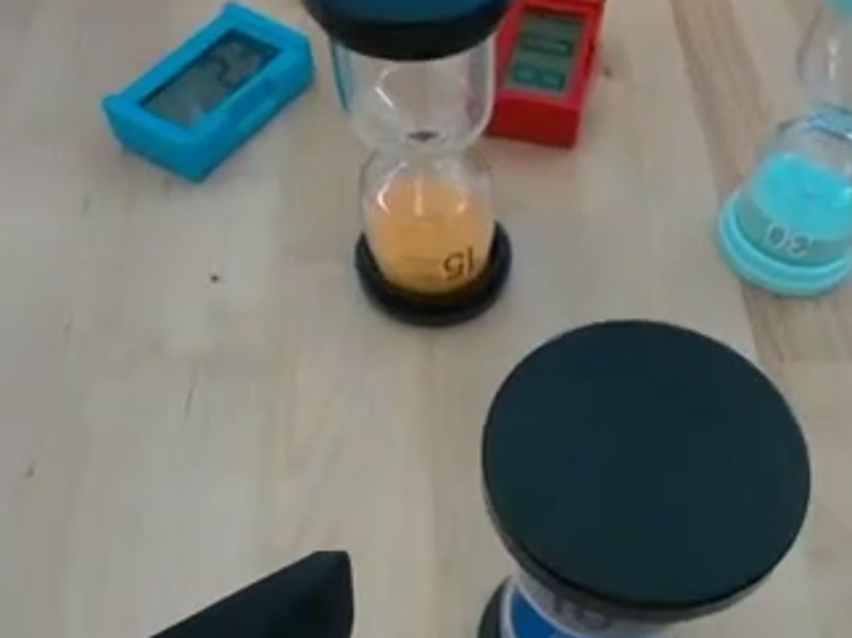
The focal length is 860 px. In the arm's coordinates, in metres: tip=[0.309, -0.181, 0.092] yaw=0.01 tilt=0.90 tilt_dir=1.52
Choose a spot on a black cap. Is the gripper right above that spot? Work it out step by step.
Black cap: pixel (410, 11)
Going straight down, the gripper lands at: (606, 591)
Error right in the picture ≈ -0.034 m
Error up in the picture ≈ 0.115 m
Picture right, in the arm's axes = (cos(yaw), sin(yaw)) = (cos(0.01), sin(0.01)) = (1.000, 0.010)
Picture up, in the arm's axes = (-sin(yaw), cos(yaw)) = (-0.010, 1.000)
Move = error right × picture right + error up × picture up = -0.034 × (1.000, 0.010) + 0.115 × (-0.010, 1.000) = (-0.035, 0.115) m
Goal = tip + move = (0.309, -0.181) + (-0.035, 0.115) = (0.274, -0.066) m
Length of the move = √((-0.035)² + 0.115²) = 0.120 m
Lined up (within 0.02 m)? 0.120 ≥ 0.02, so no
